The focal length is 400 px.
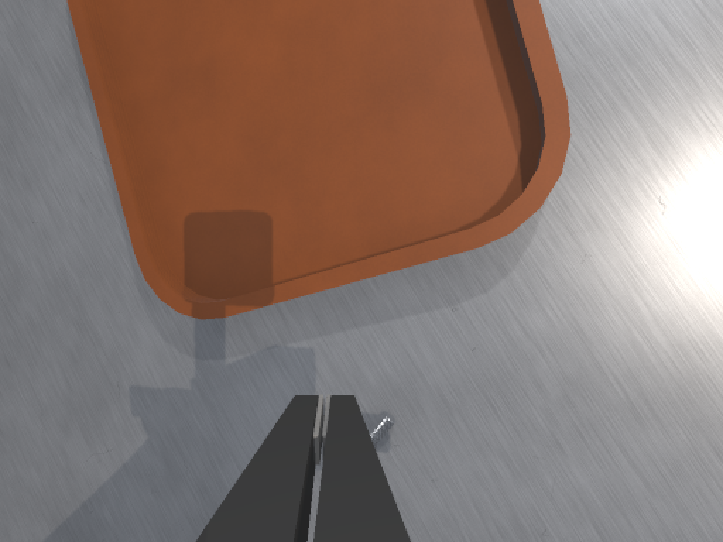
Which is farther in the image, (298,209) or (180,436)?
(180,436)

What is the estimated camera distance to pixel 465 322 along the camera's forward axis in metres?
0.166

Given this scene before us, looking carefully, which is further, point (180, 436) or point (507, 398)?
point (180, 436)

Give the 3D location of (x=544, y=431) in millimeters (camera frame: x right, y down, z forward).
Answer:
(73, 64, 160)

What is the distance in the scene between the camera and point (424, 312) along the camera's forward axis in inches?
6.74

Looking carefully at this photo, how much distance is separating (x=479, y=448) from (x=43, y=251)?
0.267 m

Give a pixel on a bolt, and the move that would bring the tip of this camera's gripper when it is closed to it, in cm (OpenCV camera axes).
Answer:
(381,429), offset (2.0, 2.7, 5.1)

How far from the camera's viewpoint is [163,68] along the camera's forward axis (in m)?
0.200

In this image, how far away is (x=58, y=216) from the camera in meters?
0.234

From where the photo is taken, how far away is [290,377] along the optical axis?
194 millimetres

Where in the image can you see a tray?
[318, 136]

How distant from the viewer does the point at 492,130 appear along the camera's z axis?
6.10 inches

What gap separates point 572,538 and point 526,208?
0.133 metres

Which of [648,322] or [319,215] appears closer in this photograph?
[648,322]

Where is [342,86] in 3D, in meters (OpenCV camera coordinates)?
(-0.008, -0.080, 0.172)

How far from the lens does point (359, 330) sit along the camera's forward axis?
18.1 cm

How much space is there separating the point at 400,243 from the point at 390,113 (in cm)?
5.4

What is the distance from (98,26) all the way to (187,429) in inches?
8.55

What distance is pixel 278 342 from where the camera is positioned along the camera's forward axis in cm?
19.4
